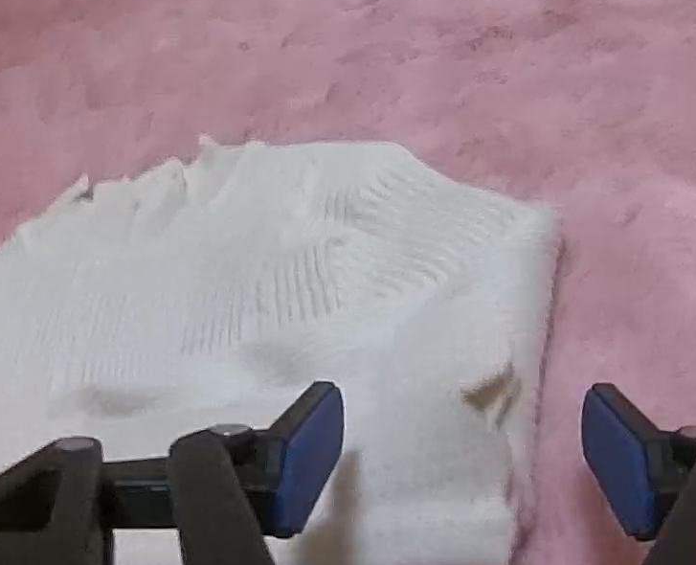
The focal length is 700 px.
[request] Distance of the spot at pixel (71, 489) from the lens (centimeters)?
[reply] Approx. 8.3 centimeters
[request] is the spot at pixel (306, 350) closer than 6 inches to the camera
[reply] No
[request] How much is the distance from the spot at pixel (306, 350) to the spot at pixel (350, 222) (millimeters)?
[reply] Approx. 67 millimeters
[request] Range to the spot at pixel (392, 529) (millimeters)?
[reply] Approx. 142 millimeters
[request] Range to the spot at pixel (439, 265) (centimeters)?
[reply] Approx. 23.7 centimeters
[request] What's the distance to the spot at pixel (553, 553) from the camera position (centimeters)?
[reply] Approx. 15.1 centimeters
